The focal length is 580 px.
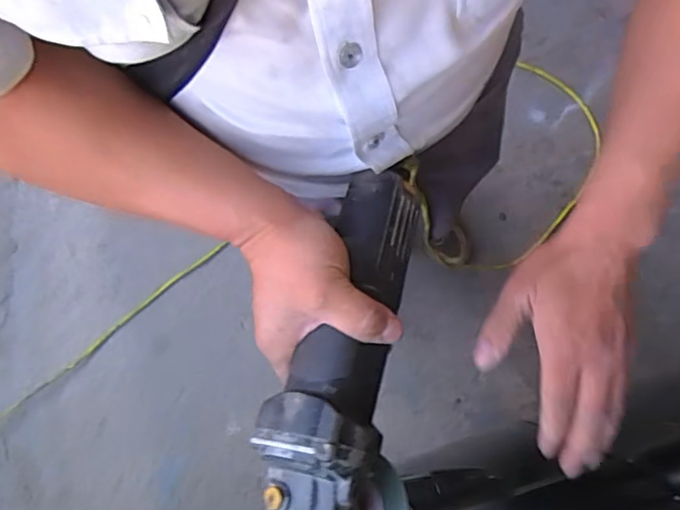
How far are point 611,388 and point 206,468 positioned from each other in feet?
3.62

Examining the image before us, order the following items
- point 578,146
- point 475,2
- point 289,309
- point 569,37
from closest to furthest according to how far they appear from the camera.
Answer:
point 475,2 < point 289,309 < point 578,146 < point 569,37

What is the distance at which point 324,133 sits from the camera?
0.37 meters

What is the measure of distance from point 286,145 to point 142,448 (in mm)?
1143

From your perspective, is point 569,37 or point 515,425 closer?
point 515,425

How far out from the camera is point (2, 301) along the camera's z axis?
1465 mm

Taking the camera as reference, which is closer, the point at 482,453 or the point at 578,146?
the point at 482,453

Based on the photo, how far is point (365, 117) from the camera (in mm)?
346

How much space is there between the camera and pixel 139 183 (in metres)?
0.37

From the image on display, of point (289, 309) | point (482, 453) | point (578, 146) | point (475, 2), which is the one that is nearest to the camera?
point (475, 2)

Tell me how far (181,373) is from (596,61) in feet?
4.32

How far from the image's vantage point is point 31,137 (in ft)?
1.20

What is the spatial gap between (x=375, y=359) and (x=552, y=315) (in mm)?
120

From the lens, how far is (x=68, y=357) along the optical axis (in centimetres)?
140.7

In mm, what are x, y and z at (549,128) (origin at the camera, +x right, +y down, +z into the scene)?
(524, -312, 1407)

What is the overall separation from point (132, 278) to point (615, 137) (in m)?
1.25

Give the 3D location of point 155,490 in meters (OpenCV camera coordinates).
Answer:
(-0.405, 0.526, 1.302)

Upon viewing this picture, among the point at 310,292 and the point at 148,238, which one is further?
the point at 148,238

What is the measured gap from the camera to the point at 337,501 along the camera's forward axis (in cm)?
33.4

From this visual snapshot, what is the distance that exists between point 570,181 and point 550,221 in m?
0.11

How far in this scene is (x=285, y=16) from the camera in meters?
0.30

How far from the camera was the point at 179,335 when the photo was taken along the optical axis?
138.2 cm

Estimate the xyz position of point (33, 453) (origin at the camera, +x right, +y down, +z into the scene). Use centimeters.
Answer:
(-70.0, 46.1, 138.3)
